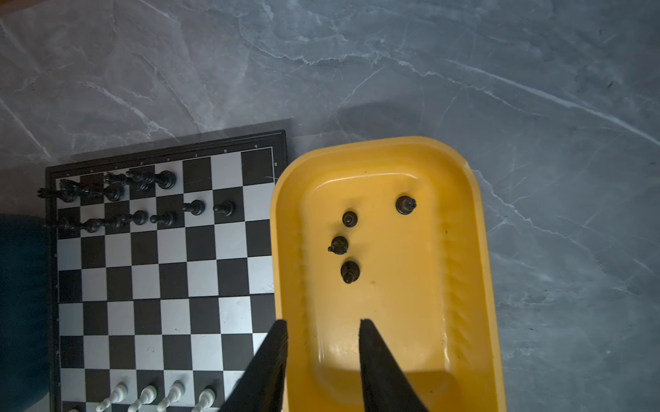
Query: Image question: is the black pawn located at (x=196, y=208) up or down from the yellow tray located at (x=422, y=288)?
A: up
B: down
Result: A
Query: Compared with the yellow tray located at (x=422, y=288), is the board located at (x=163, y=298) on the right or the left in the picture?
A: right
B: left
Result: B
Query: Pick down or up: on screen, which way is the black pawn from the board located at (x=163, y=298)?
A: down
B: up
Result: B
